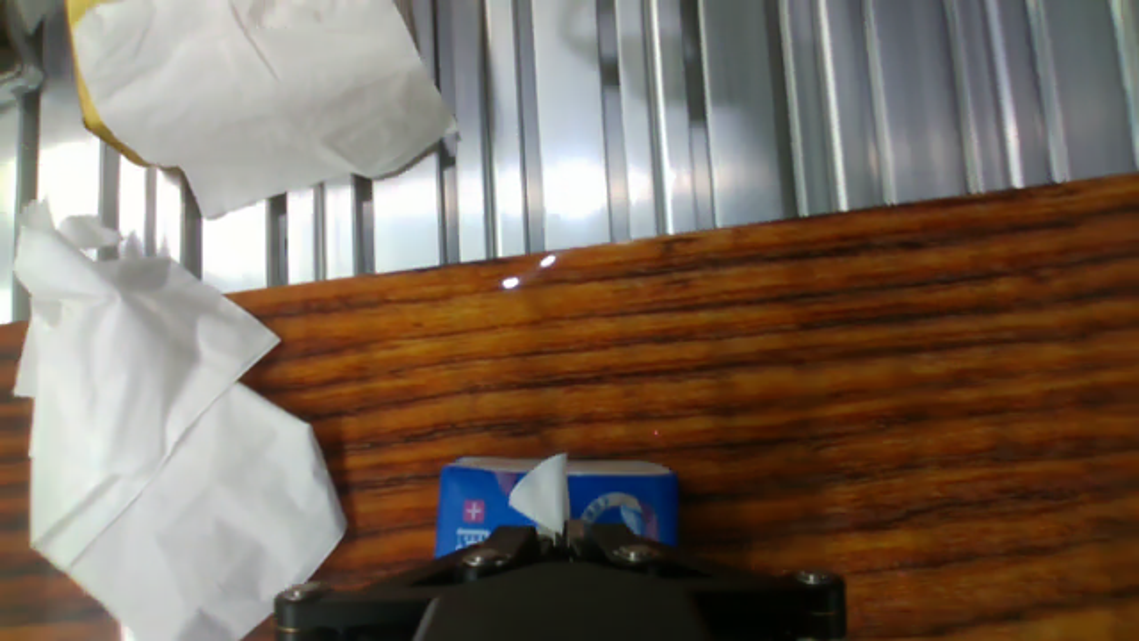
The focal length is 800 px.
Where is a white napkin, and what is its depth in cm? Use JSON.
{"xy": [271, 95], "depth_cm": 32.7}
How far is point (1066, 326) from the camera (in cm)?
35.7
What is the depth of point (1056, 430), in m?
0.35
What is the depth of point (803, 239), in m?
0.37
